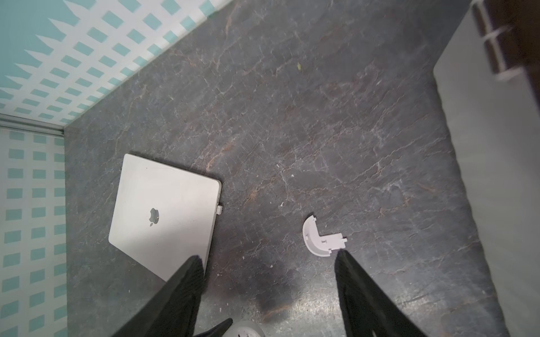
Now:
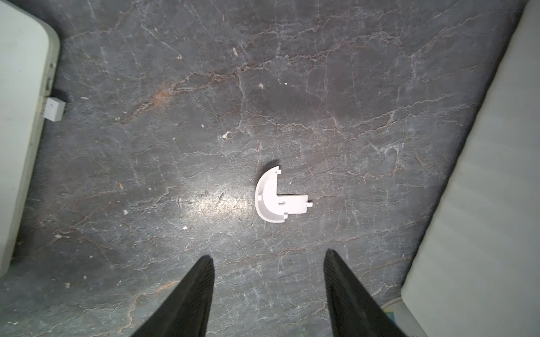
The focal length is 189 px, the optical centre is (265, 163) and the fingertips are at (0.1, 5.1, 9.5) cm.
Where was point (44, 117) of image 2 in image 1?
[216, 213]
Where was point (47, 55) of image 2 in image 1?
[218, 190]
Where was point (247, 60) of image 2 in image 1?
[283, 167]
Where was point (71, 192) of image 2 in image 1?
[223, 248]
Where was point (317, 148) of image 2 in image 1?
[334, 199]
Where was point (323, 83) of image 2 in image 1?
[323, 163]
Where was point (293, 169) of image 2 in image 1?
[324, 216]
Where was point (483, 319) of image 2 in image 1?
out of view
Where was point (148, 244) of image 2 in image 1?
[254, 279]
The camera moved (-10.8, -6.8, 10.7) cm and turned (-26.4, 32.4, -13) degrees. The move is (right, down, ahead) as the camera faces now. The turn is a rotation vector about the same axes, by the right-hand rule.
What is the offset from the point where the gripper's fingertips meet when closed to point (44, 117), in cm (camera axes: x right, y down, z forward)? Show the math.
In image 1: (216, 213)
Lens distortion: small, but non-square pixels can throw off triangulation
Depth ≈ 13.4 cm
Right of the camera ≈ -15.7 cm
Down from the camera ≈ -3.0 cm
Offset = (right, down, depth) − fingertips = (-15.7, -3.0, 13.4) − (0.1, 5.1, 9.5) = (-15.8, -8.1, 3.9) cm
Between the fingers? no
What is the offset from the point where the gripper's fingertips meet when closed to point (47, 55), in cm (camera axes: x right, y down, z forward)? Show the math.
In image 1: (218, 190)
Lens distortion: small
With the camera's turn undone = (218, 190) rotated by (26.4, -32.4, 13) degrees = (60, 56)
Parallax in x = 60 − 47 = 13 px
Pixels from centre = 60 − 265 = -205 px
Depth = (focal length × move right − pixels from centre × move ahead) ÷ parallax = (189 × (-10.8) − (-205) × 10.7) ÷ 13 = (-2041.2 − (-2193.5)) ÷ 13 = 152.3 ÷ 13 = 11.7 cm
Right of the camera ≈ -13.6 cm
Down from the camera ≈ -6.3 cm
Offset = (right, down, depth) − fingertips = (-13.6, -6.3, 11.7) − (0.1, 5.1, 9.5) = (-13.7, -11.4, 2.2) cm
Between the fingers? no
